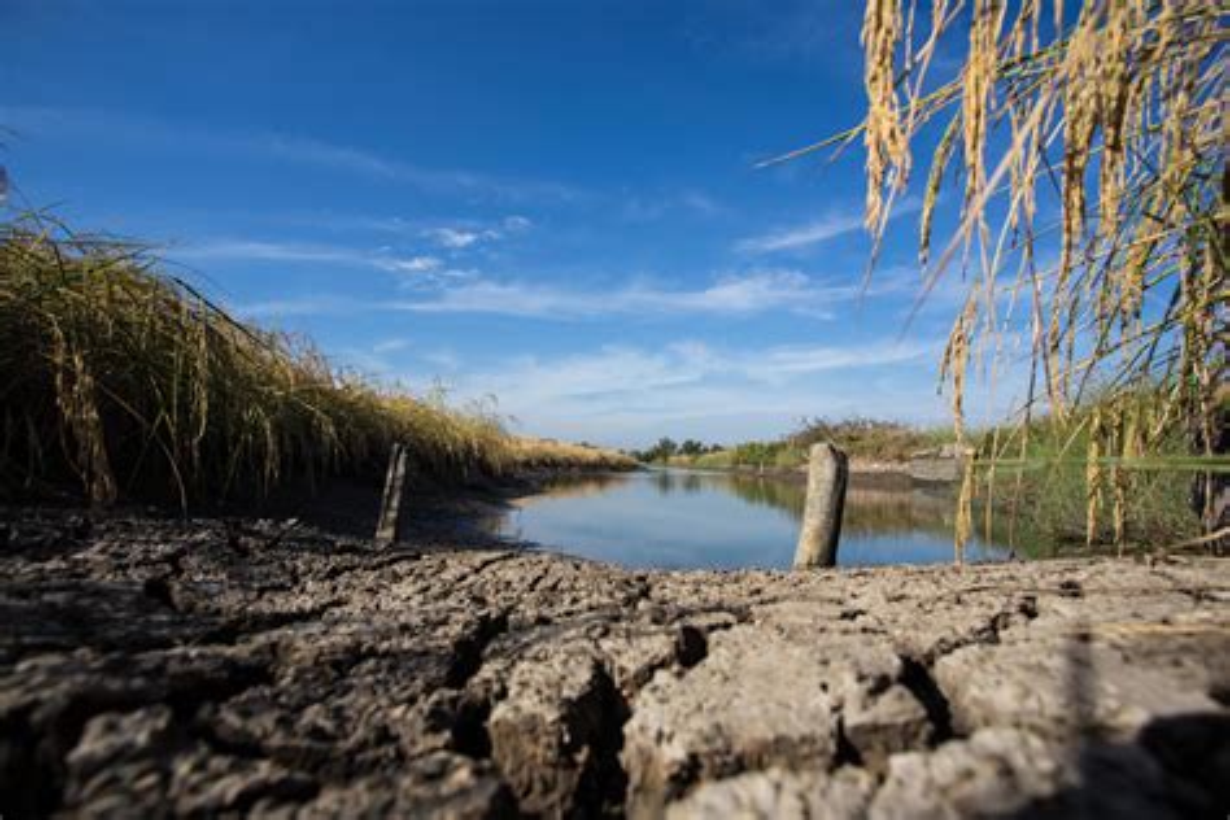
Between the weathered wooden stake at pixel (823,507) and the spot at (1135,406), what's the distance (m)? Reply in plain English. It's about 0.86 meters.
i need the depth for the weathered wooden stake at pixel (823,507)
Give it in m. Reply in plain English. Close to 2.27 meters.
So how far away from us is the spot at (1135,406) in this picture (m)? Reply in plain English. That's 1.85 meters.
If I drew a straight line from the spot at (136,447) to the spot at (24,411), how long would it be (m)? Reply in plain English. Estimated: 0.28 meters.
